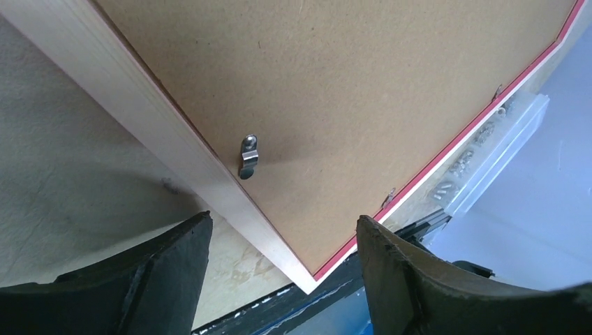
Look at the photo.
* **gripper advance to level with the metal clip:** 2cm
* **side offset from the jaws to the board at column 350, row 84:** right: 4cm
* **remaining stroke from the gripper tips to the board:** 6cm
* **the metal clip left or right of hand:** left
